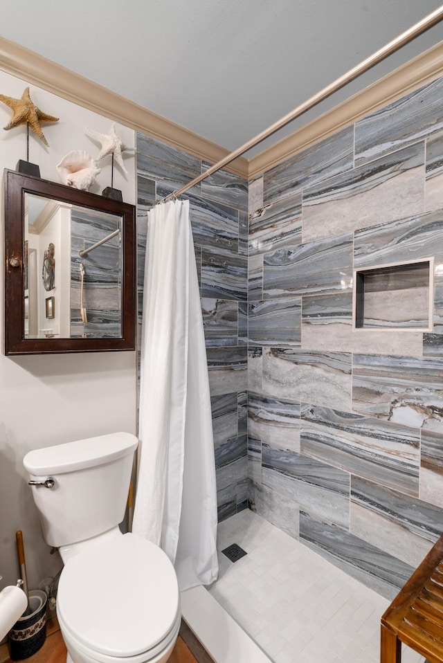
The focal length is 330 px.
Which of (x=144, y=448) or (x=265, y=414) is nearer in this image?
(x=144, y=448)

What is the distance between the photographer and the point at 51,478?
4.29 feet

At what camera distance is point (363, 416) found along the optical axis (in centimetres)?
168

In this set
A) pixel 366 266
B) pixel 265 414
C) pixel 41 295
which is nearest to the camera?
pixel 41 295

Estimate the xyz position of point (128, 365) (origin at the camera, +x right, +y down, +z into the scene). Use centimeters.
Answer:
(-51, 19, 177)

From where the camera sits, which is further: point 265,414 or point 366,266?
point 265,414

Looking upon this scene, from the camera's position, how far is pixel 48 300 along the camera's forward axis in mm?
1441

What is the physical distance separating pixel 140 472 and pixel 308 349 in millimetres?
1140

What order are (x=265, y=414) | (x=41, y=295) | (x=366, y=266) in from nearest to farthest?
(x=41, y=295)
(x=366, y=266)
(x=265, y=414)

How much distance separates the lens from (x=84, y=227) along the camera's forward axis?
1.53 metres

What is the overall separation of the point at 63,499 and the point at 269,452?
1298 millimetres

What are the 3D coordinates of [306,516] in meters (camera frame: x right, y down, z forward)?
(0.51, 1.11, 1.96)

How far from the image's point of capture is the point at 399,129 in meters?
1.55

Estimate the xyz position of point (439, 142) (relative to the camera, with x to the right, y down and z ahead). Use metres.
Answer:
(0.96, -0.83, 1.43)

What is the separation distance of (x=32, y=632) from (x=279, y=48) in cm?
265

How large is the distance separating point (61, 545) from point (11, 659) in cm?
47

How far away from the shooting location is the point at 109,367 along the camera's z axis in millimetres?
1705

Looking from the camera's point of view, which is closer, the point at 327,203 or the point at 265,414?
the point at 327,203

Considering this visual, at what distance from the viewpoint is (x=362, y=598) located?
161 centimetres

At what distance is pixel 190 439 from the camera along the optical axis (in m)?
1.70

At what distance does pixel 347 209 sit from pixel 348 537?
177 centimetres

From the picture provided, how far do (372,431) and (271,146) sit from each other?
182 cm

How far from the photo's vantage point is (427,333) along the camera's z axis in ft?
4.79
